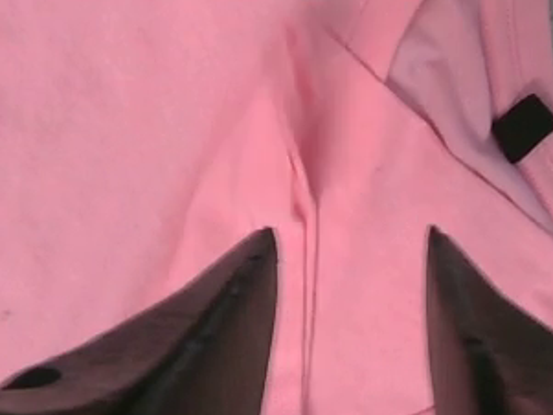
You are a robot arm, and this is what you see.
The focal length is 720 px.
From the lens, pixel [458, 353] is about nine centimetres away.
The camera's distance to pixel [103, 375] comes out to eight centimetres.
Of the two, pixel [83, 377] and pixel [349, 357], the farther is pixel [349, 357].
The camera depth at pixel [427, 149] is twenty-four centimetres.
The camera's distance to pixel [61, 318] comes out to twenty-seven centimetres.
The depth of pixel [191, 94] is twenty-four centimetres.
